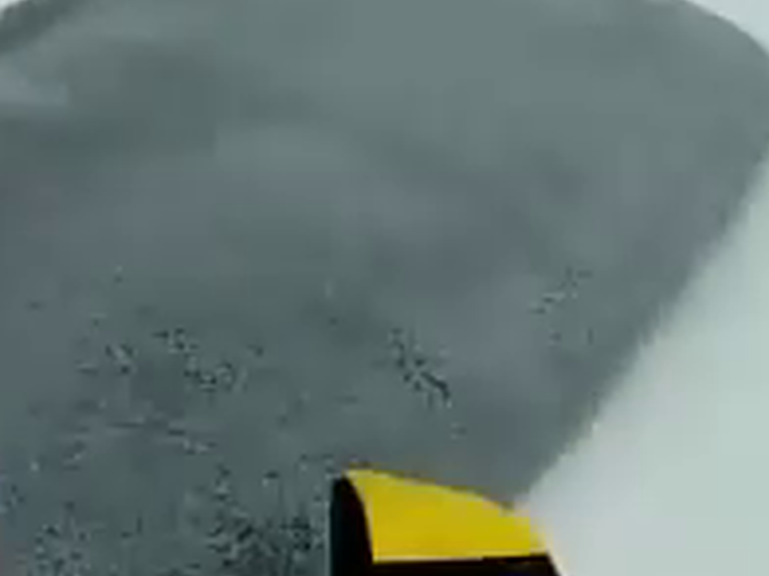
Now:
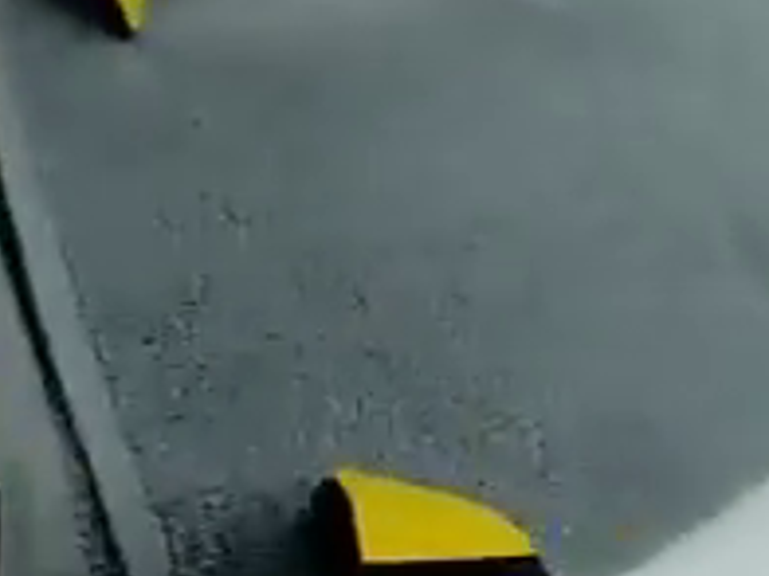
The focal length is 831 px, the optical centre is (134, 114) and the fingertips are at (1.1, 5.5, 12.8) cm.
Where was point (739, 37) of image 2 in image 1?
[401, 14]
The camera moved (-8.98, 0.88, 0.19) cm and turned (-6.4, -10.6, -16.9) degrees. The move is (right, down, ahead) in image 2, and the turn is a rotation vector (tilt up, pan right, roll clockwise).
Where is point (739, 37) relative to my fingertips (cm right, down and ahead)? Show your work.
Match in image 1: (401, 14)
Lens distortion: too large to triangulate
Depth by eye ≈ 22.4 cm
Right of the camera ≈ 20.3 cm
Down from the camera ≈ -2.6 cm
Offset = (right, down, depth) − fingertips = (20.3, -2.6, 22.4) − (1.1, 5.5, 12.8) = (19.2, -8.1, 9.6) cm
Between the fingers? no
